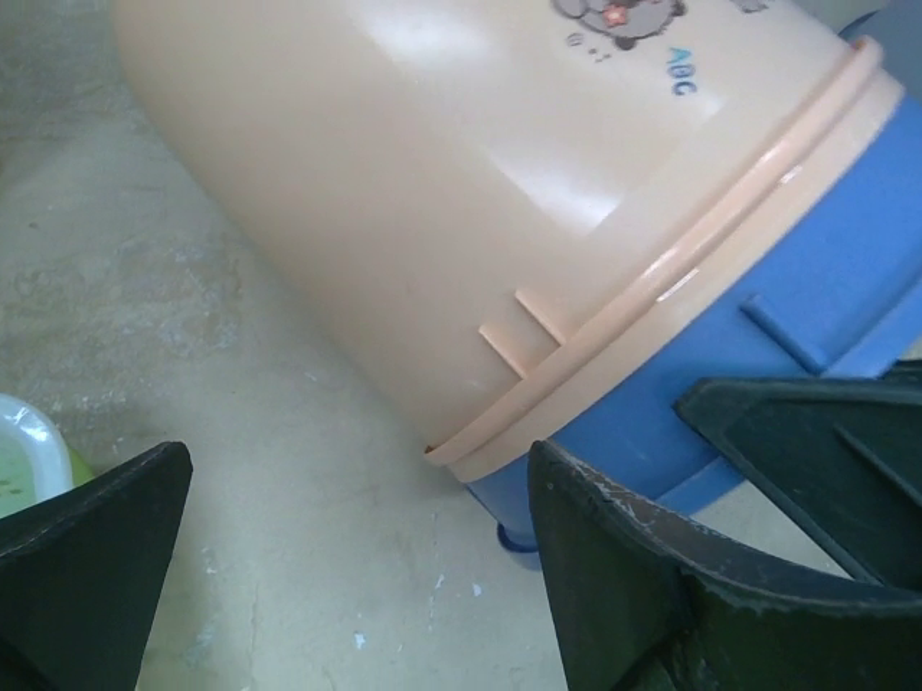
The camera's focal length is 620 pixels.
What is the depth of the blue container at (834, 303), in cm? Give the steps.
Actual size ≈ 3.8 cm
Edges: (756, 265), (862, 376)
Apparent size = sqrt((862 - 756)^2 + (376 - 265)^2) = 153 px
Depth = focal length * actual size / apparent size = 620 * 3.8 / 153 = 15.4 cm
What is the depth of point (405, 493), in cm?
36.4
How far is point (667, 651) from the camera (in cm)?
7.6
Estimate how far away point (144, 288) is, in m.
0.38
